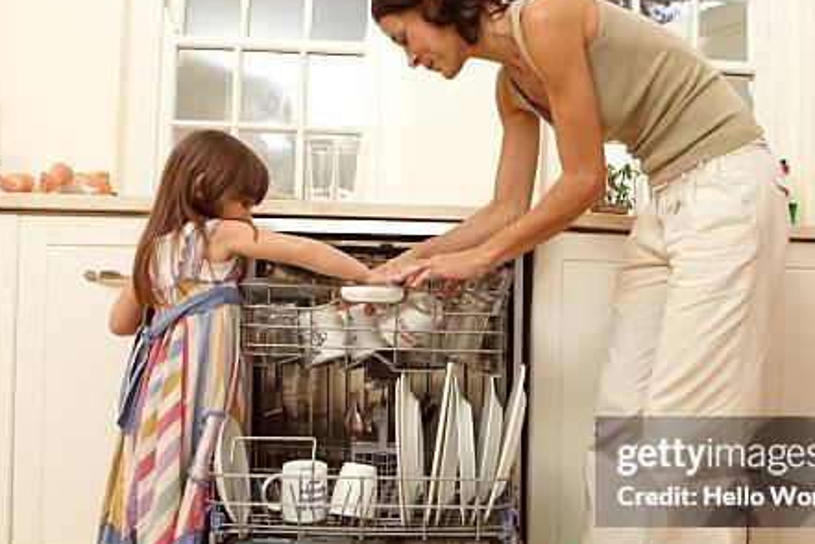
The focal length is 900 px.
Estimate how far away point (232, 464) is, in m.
1.611
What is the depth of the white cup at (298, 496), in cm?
154.3
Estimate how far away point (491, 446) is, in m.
1.636
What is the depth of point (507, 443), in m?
1.521
